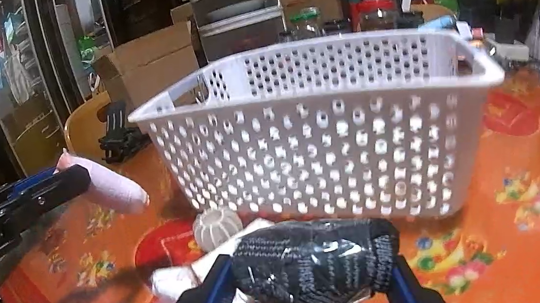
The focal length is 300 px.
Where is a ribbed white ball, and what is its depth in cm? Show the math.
Location: (215, 228)
Opposite edges: (194, 238), (238, 214)
Apparent span = √((238 - 194)² + (238 - 214)²) = 50 px
Real span ≈ 4.3 cm
Depth = focal length · real span / apparent span = 300 · 4.3 / 50 = 25.8 cm
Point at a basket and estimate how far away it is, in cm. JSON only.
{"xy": [314, 159], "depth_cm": 21.0}
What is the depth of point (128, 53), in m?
0.501
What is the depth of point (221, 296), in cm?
9.5
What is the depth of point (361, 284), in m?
0.103
